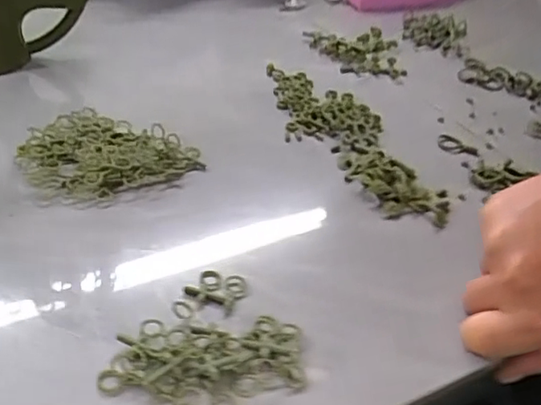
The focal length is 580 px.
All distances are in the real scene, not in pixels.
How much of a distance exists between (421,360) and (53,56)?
1.345 ft

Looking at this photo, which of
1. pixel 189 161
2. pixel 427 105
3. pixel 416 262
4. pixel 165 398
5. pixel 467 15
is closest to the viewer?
pixel 165 398

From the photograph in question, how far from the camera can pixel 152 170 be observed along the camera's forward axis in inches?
15.80

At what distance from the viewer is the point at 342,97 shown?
0.529 m

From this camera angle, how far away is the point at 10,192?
14.45 inches

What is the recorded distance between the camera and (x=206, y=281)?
13.17 inches

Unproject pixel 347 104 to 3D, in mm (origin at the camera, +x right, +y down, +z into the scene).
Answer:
(64, -82, 516)

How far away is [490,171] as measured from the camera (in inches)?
18.01

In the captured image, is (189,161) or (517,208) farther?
(189,161)

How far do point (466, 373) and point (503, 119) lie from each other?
29.7 centimetres

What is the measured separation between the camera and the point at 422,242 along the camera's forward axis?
1.293 feet

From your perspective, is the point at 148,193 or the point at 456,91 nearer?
the point at 148,193

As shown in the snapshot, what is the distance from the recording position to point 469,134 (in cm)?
51.4

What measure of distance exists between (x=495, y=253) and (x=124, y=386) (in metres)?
0.198

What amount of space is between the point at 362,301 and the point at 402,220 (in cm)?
9.1

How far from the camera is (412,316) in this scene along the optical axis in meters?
0.334

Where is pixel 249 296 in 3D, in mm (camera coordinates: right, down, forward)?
(-13, 54, 334)

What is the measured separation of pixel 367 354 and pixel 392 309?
0.037 m

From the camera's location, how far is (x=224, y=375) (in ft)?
0.931

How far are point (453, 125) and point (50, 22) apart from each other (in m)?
0.355

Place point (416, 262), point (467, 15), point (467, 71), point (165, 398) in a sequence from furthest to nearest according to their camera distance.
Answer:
1. point (467, 15)
2. point (467, 71)
3. point (416, 262)
4. point (165, 398)

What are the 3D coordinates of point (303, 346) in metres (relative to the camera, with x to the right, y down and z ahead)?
(0.017, 0.078, 0.312)

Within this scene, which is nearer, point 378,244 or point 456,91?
point 378,244
